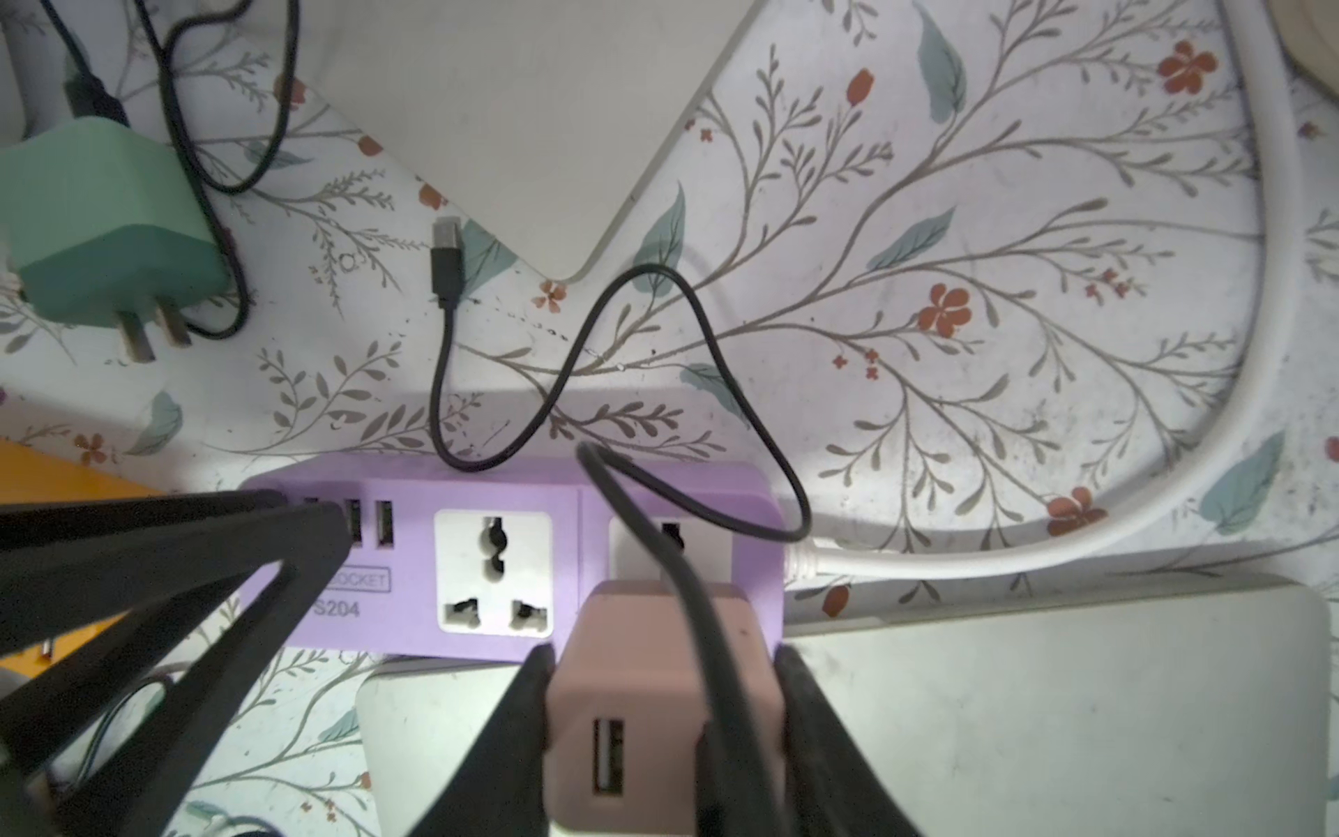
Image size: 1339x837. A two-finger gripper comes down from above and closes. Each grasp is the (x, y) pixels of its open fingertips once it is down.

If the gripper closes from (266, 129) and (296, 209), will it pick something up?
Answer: Yes

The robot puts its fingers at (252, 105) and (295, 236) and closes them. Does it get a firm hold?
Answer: Yes

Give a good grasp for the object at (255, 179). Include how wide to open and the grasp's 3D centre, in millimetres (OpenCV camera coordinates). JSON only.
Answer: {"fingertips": [[260, 128], [294, 215]], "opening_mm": 27, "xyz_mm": [-126, -72, 152]}

